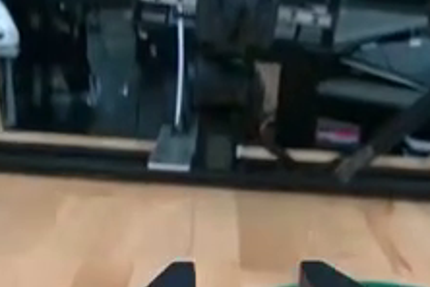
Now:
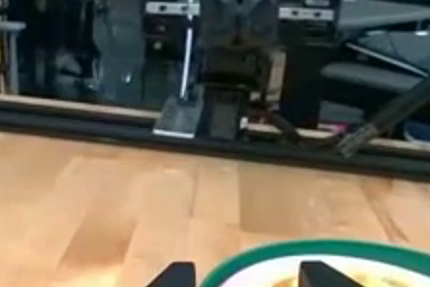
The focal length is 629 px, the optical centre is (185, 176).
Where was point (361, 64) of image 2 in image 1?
[356, 79]
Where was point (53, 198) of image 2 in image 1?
[48, 245]
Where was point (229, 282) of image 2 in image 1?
out of view
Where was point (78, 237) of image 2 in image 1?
out of view
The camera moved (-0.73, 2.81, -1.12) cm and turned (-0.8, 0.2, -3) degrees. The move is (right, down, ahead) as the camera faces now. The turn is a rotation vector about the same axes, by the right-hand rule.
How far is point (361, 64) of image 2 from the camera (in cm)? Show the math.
Match in image 1: (356, 79)
Lens distortion: small
Corrected for the turn = (356, 79) rotated by (0.8, -0.2, 3) degrees = (359, 79)
Parallax in y = 79 - 64 = 15 px
Pixels from centre = 79 - 176 = -97 px
Depth = (focal length * move down - pixels from centre * move ahead) / parallax = (629 * 2.81 - (-97) * (-1.12)) / 15 = (1767.49 - 108.64) / 15 = 1658.85 / 15 = 110.6 cm
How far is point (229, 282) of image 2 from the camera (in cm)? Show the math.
Match in image 1: out of view, so can't triangulate
Depth ≈ 41.5 cm
